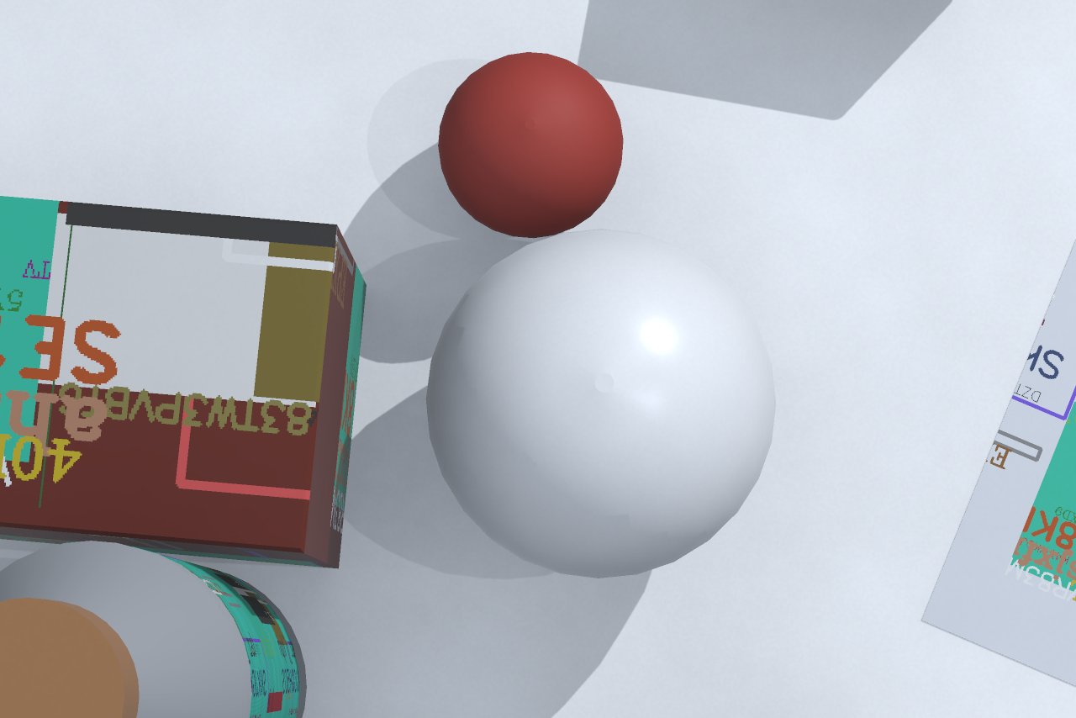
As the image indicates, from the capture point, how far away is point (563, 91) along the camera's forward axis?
1.610 feet

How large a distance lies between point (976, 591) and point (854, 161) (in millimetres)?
99

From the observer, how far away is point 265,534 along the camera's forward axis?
1.450 feet

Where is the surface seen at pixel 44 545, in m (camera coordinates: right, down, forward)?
(-0.108, 0.041, 0.516)

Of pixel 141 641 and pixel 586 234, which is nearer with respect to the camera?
pixel 141 641

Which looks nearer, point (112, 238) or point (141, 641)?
point (141, 641)

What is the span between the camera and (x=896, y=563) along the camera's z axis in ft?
1.688

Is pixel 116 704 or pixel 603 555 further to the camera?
pixel 603 555

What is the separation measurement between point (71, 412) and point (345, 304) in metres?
0.063

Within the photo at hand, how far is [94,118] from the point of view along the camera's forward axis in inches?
20.80

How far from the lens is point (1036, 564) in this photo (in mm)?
514

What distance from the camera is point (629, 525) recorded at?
0.457 metres

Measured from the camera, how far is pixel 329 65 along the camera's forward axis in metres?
0.530

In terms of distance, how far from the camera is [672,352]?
1.483 ft

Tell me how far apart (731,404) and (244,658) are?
0.109 meters

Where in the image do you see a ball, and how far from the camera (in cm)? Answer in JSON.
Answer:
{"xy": [530, 145], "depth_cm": 48.7}

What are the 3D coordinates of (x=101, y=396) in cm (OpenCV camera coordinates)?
(-8.3, 0.7, 44.5)

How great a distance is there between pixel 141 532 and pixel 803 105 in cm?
18.2
